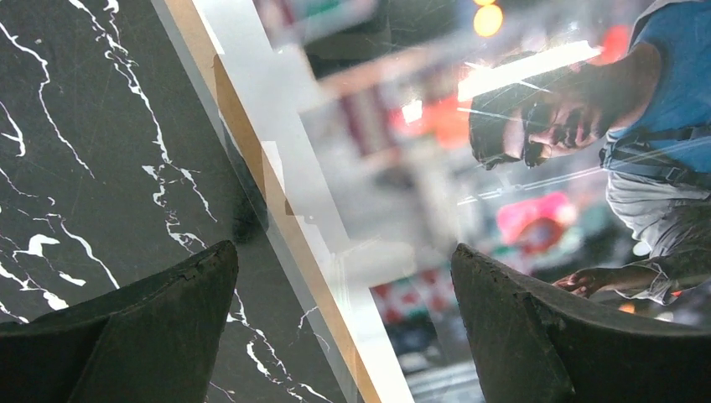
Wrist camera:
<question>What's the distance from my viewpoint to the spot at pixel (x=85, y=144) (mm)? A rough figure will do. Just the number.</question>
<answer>133</answer>
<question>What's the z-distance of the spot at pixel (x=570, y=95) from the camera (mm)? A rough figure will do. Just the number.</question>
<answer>120</answer>
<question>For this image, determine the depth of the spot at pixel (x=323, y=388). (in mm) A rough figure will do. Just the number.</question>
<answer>200</answer>
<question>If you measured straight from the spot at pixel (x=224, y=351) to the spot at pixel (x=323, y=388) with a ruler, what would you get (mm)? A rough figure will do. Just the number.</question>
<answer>58</answer>
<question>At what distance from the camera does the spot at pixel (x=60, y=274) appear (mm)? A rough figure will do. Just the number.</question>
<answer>162</answer>
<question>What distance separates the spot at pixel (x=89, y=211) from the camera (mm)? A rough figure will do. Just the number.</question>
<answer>146</answer>
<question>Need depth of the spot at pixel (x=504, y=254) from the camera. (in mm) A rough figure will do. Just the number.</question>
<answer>152</answer>
